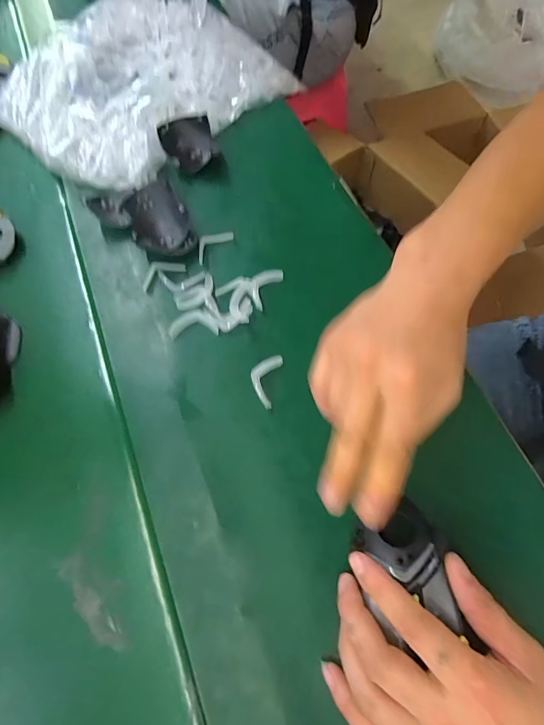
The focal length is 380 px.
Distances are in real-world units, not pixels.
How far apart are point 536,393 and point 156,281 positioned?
1.344ft

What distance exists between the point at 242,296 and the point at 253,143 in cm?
21.7

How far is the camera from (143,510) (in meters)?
0.31

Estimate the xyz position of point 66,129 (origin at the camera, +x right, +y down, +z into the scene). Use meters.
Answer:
(-0.232, -0.263, 0.427)

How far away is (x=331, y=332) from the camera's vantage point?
0.28m

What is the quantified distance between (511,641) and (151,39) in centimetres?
74.0

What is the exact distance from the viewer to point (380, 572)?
0.818 ft

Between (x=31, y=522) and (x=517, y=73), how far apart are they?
6.506ft

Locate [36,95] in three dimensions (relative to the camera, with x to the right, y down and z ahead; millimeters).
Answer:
(-282, -321, 455)

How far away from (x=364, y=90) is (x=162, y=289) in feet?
5.18

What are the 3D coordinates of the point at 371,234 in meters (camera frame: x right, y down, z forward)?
(0.107, -0.139, 0.410)

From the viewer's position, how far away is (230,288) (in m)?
0.38

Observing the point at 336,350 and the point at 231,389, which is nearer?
the point at 336,350

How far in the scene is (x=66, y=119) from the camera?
0.43 m

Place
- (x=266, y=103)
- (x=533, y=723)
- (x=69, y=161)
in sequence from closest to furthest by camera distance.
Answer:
(x=533, y=723), (x=69, y=161), (x=266, y=103)

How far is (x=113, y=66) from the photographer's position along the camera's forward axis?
0.51 meters

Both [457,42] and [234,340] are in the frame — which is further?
[457,42]

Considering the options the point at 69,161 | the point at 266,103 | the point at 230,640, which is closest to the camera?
the point at 230,640

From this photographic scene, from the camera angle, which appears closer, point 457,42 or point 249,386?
point 249,386

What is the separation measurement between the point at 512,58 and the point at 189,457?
1804 mm

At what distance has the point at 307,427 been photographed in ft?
1.09

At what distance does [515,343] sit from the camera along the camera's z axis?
0.43 m

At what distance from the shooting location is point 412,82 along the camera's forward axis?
154.1cm
